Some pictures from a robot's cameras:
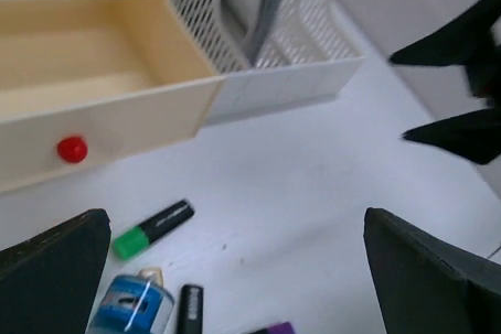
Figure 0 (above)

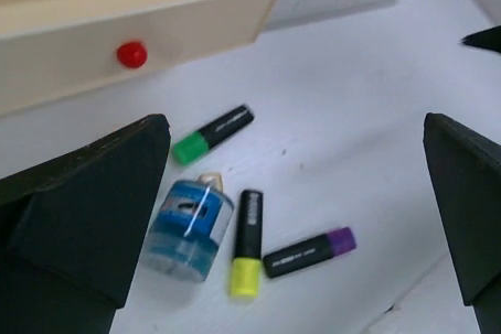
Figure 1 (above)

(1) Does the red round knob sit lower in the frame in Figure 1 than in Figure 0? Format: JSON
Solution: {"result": "no"}
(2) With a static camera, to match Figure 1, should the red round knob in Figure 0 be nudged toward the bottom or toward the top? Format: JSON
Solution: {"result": "toward the top"}
